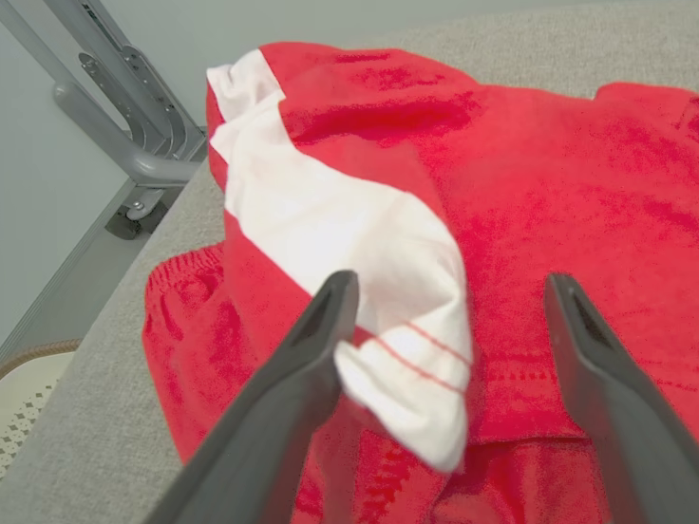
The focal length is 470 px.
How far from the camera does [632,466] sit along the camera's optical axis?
0.06m

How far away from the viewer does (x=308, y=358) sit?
8.4 cm

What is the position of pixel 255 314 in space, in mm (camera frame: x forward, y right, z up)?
(138, -26, -15)

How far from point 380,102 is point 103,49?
0.78m

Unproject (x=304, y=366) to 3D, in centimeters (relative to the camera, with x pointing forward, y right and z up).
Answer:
(8.2, -0.7, -1.8)

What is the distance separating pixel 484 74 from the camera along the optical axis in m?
0.22

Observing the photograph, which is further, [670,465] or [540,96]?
[540,96]

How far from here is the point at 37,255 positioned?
729 millimetres

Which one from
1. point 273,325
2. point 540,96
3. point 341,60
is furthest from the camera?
point 341,60

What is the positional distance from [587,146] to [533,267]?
47 mm

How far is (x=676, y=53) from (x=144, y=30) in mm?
786

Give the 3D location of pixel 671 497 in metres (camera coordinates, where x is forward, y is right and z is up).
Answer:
(0.054, 0.042, -0.031)

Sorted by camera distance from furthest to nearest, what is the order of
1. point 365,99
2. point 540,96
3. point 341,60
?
1. point 341,60
2. point 365,99
3. point 540,96

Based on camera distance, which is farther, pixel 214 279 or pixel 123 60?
pixel 123 60

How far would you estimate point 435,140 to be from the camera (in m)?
0.17

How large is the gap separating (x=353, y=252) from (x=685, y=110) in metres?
0.11

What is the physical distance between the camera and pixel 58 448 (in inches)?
7.83

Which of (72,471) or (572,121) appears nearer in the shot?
(572,121)

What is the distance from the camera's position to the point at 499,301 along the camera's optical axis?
11.1 centimetres

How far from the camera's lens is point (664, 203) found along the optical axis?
0.11m

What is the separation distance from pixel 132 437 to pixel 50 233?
66.8 centimetres

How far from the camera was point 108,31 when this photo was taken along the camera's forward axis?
78.1cm

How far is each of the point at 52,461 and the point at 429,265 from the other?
0.17 m
